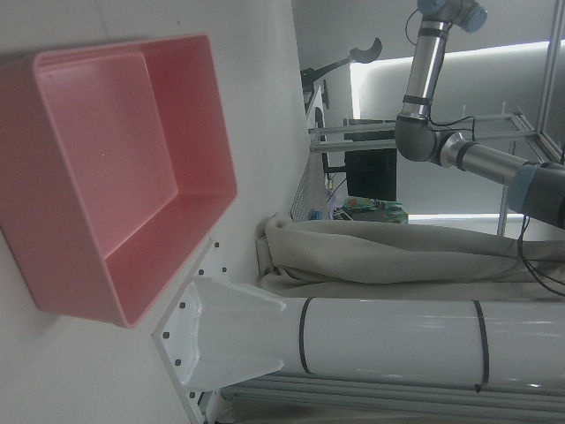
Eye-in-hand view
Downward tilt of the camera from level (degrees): 15 deg
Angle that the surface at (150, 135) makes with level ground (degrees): 0 deg
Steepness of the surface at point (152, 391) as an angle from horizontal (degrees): 0 deg
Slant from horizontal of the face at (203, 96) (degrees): 88 deg
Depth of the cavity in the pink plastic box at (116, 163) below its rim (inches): 3.9 inches
